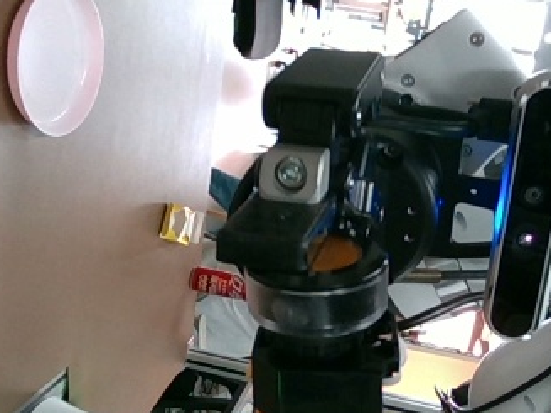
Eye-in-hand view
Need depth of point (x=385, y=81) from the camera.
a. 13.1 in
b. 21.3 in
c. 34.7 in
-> a
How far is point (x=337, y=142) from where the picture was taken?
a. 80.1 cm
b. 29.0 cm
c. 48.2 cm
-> b
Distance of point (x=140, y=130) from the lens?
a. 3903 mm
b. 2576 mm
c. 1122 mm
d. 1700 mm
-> c
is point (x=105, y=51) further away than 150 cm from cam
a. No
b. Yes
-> a
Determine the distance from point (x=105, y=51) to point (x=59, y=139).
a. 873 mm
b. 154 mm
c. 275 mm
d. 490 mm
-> b
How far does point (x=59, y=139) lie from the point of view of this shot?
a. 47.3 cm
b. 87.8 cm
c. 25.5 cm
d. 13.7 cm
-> b
